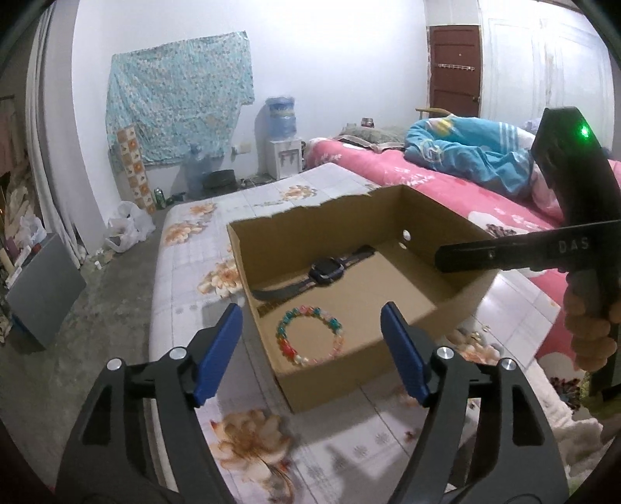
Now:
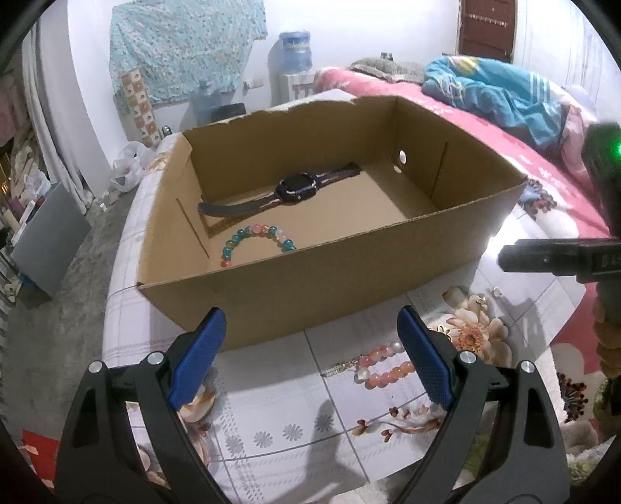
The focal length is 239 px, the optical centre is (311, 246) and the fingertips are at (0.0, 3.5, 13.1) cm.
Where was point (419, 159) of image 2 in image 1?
[421, 237]
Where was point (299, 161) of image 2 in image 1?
[325, 246]
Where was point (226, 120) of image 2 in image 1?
[268, 212]
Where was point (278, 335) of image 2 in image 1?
[341, 395]
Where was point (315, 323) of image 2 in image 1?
[368, 380]
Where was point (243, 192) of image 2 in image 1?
[280, 276]
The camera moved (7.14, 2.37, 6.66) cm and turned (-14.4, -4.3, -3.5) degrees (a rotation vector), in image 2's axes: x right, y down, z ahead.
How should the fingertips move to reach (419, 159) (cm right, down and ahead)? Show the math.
Match in image 1: (421, 237)
Lens distortion: too large to triangulate
Depth ≈ 28.8 cm
Right of the camera ≈ 14.7 cm
Down from the camera ≈ -11.9 cm
From the fingertips = (right, down, depth) − fingertips = (14.7, -11.9, 28.8) − (0.0, 3.5, 13.1) = (14.7, -15.4, 15.7) cm
Between the fingers? no
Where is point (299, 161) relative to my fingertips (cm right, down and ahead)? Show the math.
Match in image 1: (325, 246)
Lens distortion: small
Corrected for the turn = (325, 246) rotated by (14.4, 4.3, 3.5) degrees = (346, 186)
Disparity in x = 346 − 299 = 47 px
Pixels from centre = 346 − 311 = 35 px
Depth = (focal length × move right − pixels from centre × move ahead) / disparity = (239 × 7.14 − 35 × 6.66) / 47 = (1706.46 − 233.1) / 47 = 1473.36 / 47 = 31.3 cm
Right of the camera ≈ -1.7 cm
Down from the camera ≈ -11.6 cm
From the fingertips = (right, down, depth) − fingertips = (-1.7, -11.6, 31.3) − (0.0, 3.5, 13.1) = (-1.7, -15.1, 18.2) cm
Between the fingers? no
